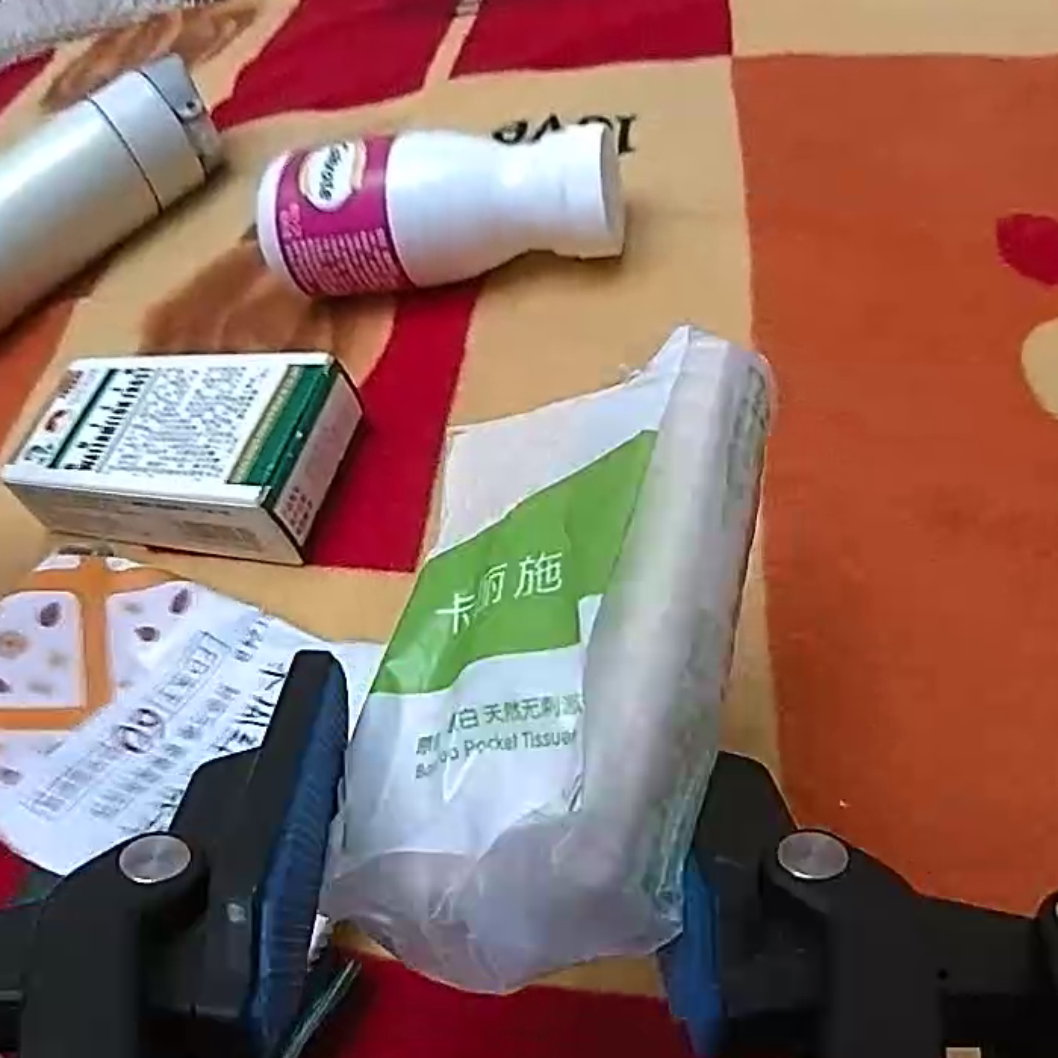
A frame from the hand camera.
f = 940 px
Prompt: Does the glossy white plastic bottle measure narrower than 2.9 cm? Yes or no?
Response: No.

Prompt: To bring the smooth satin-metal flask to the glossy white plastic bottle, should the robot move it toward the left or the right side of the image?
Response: right

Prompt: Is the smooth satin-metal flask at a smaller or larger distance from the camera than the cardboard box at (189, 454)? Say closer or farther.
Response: farther

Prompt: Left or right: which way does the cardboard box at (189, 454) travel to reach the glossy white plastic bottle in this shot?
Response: right

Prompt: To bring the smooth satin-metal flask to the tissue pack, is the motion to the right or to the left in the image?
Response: right

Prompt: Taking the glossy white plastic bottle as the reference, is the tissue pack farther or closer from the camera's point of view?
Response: closer

